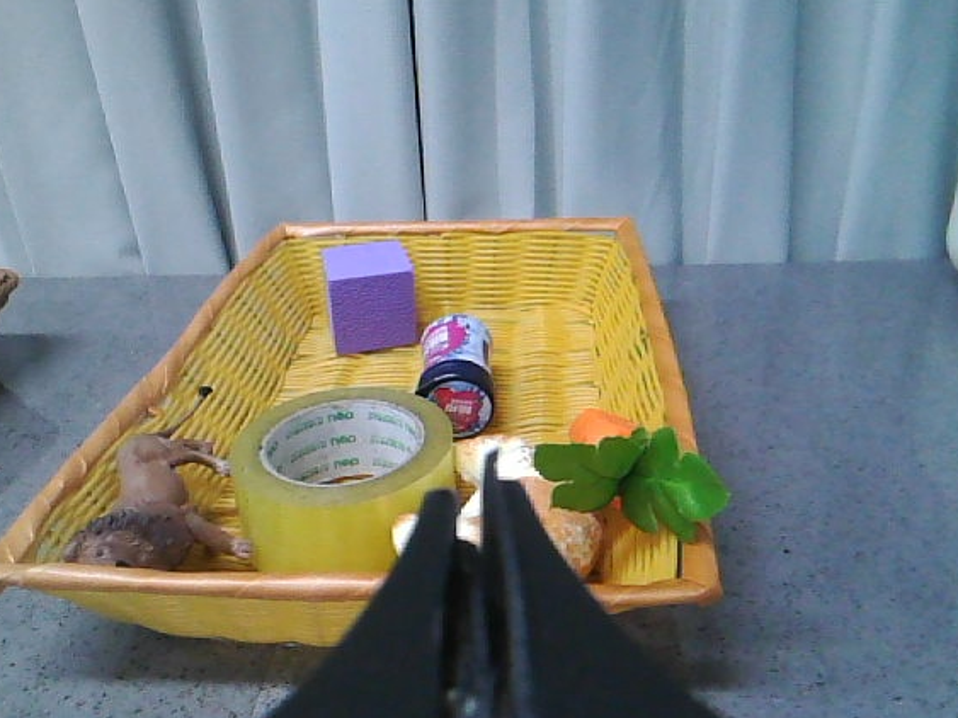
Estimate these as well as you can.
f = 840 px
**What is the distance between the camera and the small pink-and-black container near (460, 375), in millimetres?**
491 mm

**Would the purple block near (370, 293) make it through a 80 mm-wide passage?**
Yep

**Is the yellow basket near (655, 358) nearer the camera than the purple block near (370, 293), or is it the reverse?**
The yellow basket

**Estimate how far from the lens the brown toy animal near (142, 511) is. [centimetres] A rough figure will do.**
38 cm

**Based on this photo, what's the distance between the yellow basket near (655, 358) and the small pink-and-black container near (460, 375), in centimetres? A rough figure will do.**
11 cm

